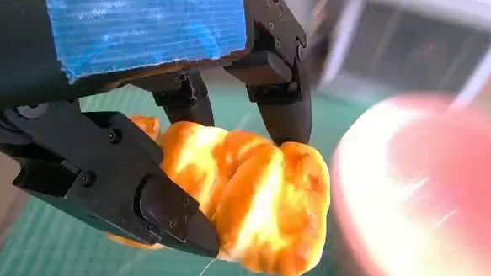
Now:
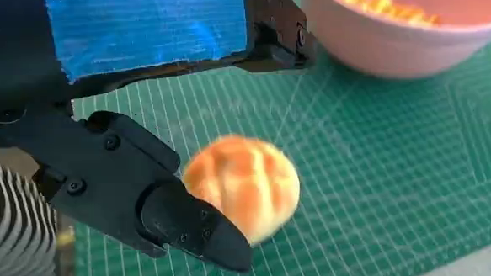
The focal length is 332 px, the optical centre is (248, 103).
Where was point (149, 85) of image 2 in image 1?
[103, 260]
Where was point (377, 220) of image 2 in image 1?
out of view
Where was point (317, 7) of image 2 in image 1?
[341, 241]
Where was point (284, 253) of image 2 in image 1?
out of view
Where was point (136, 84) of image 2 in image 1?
[88, 254]
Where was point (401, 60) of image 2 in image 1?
out of view
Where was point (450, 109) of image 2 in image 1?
out of view
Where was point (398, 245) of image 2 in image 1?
out of view
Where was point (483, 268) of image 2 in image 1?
out of view
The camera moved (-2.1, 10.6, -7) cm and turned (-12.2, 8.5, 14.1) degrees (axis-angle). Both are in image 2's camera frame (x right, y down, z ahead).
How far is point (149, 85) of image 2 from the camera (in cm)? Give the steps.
Match in image 1: (103, 260)
Lens distortion: small
With the camera's turn undone = (103, 260) rotated by (12.2, -8.5, -14.1) degrees = (91, 223)
Parallax in y = 223 - 85 = 138 px
Pixels from centre = 223 - 103 = 120 px
Depth = (focal length * move down - pixels from centre * move ahead) / parallax = (332 * 10.6 - 120 * (-7)) / 138 = (3519.2 - (-840)) / 138 = 4359.2 / 138 = 31.6 cm
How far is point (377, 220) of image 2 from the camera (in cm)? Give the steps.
Match in image 1: out of view, so can't triangulate
Depth by eye ~ 23.4 cm
